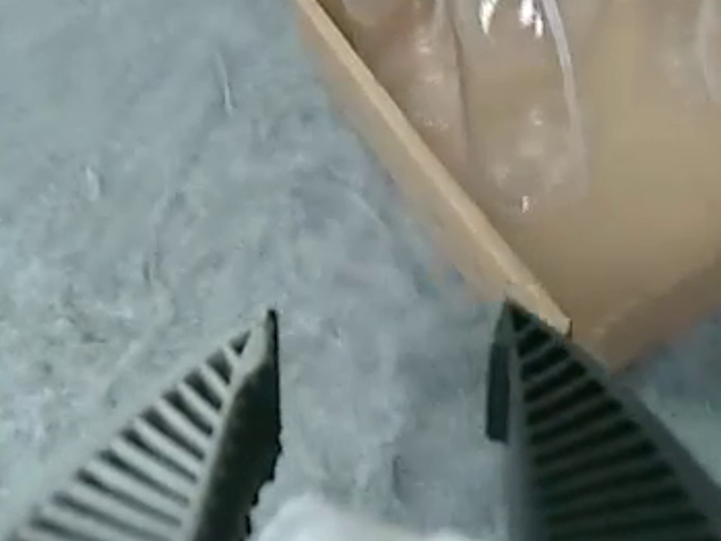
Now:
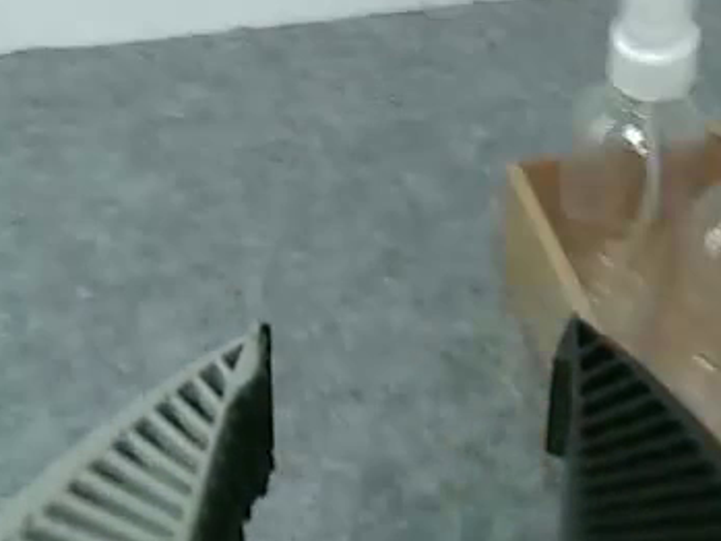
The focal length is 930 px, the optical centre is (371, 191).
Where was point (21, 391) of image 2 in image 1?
out of view
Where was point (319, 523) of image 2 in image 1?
hidden
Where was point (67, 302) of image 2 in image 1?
out of view
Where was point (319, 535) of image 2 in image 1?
hidden
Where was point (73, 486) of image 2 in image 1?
on the gripper
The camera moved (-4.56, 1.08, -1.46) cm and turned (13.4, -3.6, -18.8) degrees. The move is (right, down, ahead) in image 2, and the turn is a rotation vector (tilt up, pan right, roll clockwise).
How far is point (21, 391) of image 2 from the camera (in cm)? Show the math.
In image 1: out of view, so can't triangulate
Depth by eye ≈ 35.4 cm
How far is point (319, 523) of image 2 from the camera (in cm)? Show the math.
In image 1: hidden, so can't triangulate
Depth by eye ≈ 30.0 cm
